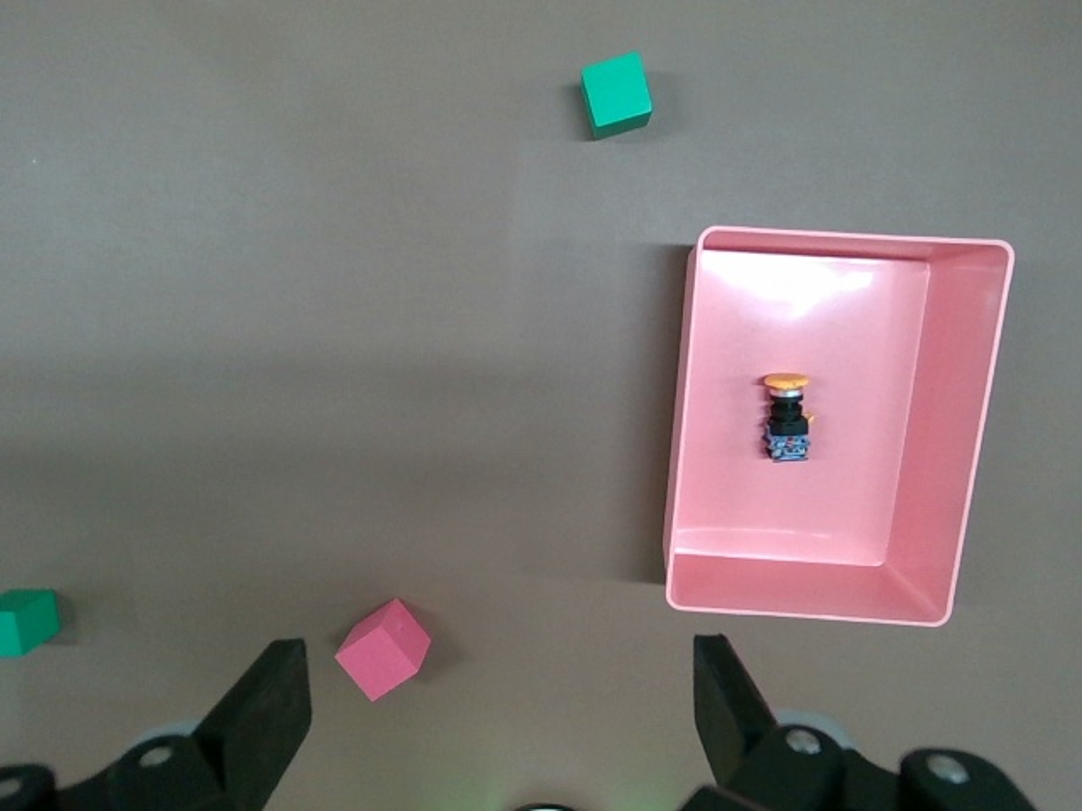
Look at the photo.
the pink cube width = 80 millimeters
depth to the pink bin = 608 millimeters
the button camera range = 601 millimeters
